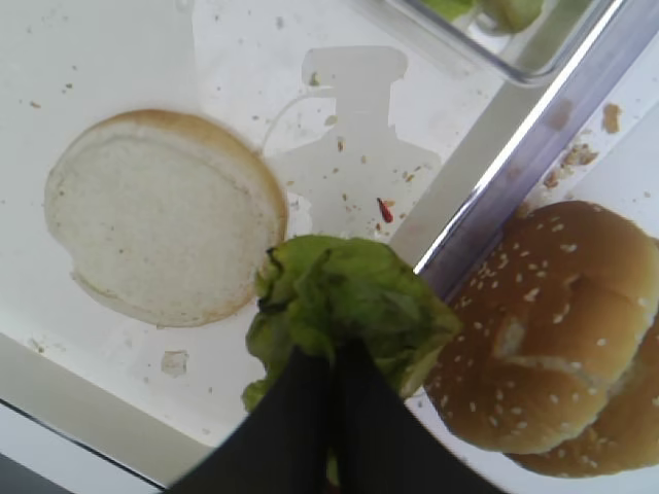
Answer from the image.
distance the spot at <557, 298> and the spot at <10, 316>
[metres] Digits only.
0.23
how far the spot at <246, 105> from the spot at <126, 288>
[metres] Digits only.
0.09
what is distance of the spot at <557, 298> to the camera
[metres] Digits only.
0.14
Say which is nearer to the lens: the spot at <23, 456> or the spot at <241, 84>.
spot at <241, 84>
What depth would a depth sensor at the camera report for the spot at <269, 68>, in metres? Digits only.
0.19
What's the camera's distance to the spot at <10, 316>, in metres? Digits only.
0.23
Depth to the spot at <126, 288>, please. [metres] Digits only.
0.22
